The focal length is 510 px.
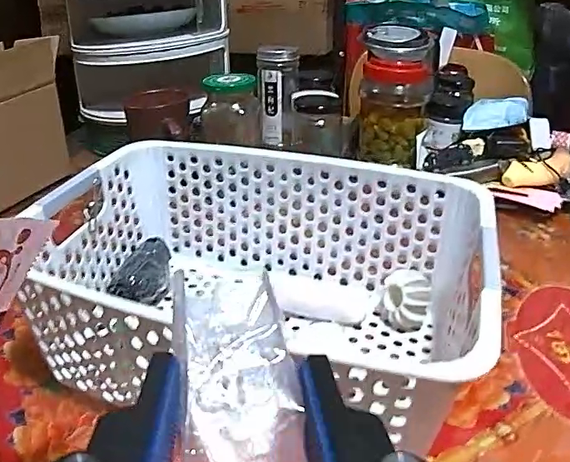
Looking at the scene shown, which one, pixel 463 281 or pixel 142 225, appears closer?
pixel 463 281

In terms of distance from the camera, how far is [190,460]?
11.6 cm

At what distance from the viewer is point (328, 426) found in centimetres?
9.4

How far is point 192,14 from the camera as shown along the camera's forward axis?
661 millimetres

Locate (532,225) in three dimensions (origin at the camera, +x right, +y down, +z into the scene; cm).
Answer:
(29.8, -0.7, 56.4)

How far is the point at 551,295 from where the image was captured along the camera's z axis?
0.448 m

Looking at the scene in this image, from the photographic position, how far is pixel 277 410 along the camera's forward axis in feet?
0.382

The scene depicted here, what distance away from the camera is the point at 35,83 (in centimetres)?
57.9

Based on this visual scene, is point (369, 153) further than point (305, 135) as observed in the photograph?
Yes

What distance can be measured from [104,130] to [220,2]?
25.4cm

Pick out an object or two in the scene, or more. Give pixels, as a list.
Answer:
- clear crinkled plastic bag [239, 371]

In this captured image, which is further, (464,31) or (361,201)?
(464,31)

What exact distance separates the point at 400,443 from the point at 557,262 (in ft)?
1.153

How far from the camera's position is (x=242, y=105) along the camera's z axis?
1.835ft

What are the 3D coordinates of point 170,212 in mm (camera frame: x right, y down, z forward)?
(-105, -17, 463)

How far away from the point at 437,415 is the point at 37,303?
0.238 meters

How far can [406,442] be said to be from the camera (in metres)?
0.245

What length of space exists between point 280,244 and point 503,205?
32.2 cm
